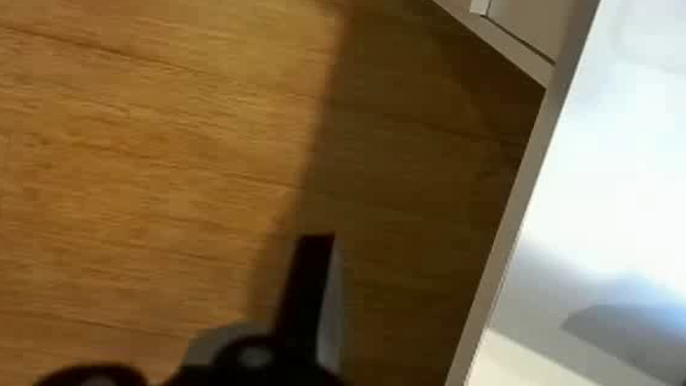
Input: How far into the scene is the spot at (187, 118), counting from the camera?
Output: Somewhere near 4.2 ft.
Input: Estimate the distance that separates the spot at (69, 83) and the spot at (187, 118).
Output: Best guess: 0.5 ft.
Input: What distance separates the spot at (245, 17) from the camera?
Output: That's 4.1 ft.
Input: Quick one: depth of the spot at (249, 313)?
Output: It's roughly 4.6 ft from the lens.
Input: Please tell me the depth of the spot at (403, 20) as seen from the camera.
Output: Close to 4.2 ft.
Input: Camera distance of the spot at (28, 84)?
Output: Around 4.1 ft.
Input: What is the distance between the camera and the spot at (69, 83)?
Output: I'd say 4.1 ft.
